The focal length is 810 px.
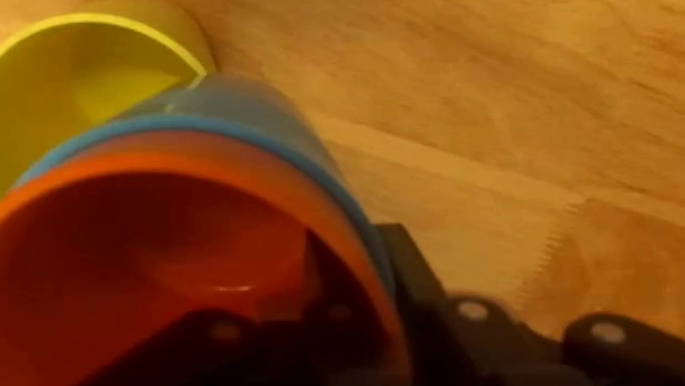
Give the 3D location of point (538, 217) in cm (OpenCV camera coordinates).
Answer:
(7.6, 1.0, 34.0)

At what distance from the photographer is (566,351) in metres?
0.128

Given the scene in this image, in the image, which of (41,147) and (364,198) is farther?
(364,198)

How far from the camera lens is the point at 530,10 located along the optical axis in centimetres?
30.3

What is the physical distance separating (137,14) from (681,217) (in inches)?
9.07

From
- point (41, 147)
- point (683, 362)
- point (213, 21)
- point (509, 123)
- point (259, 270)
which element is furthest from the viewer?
point (509, 123)

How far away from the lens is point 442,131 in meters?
0.320

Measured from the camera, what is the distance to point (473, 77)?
0.312 m

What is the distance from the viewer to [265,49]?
0.300 metres

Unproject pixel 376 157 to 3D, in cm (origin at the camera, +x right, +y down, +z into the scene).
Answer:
(1.2, -1.4, 32.3)

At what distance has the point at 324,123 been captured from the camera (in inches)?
12.39

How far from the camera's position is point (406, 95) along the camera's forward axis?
313mm

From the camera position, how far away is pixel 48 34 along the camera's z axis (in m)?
0.226

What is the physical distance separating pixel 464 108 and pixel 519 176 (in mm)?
37

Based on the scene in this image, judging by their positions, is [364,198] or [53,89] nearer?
[53,89]

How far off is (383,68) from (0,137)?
0.466 feet

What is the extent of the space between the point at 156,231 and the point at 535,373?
0.112 metres
